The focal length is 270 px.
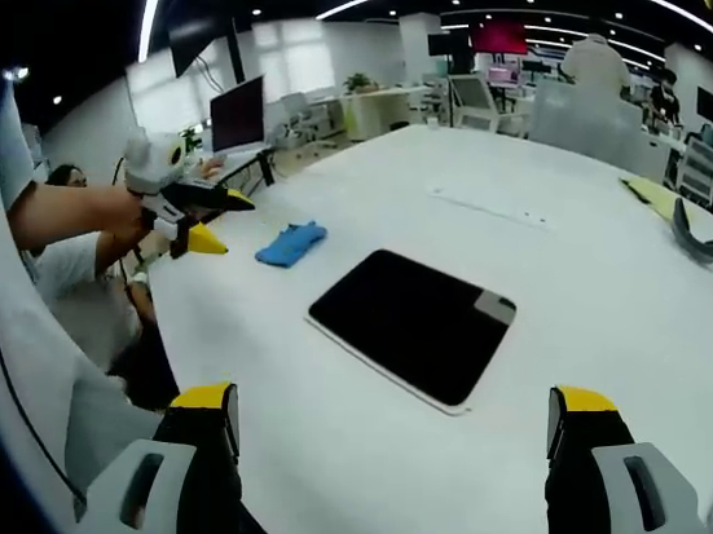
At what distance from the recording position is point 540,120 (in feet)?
2.396

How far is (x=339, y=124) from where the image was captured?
4.252 metres

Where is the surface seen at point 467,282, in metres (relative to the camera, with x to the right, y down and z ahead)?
(0.144, 0.020, 0.332)

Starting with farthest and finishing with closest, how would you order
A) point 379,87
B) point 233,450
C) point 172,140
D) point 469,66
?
point 379,87 > point 469,66 > point 172,140 > point 233,450

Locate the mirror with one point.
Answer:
[410, 326]

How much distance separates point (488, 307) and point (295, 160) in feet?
12.107

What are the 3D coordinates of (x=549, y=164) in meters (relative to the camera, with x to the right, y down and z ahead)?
(0.547, -0.299, 0.598)

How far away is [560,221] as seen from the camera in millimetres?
395

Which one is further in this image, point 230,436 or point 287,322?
point 287,322

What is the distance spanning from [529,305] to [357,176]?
0.553 m

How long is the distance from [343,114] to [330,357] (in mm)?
4196

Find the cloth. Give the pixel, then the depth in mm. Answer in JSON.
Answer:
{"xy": [290, 243], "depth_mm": 469}

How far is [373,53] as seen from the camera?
14.802 feet

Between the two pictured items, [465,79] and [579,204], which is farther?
[465,79]

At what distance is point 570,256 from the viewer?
32.7 cm

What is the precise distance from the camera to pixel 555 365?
0.713 feet

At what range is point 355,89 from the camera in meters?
3.558

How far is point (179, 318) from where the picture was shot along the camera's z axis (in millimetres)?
403

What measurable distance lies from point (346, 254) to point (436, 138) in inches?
27.77
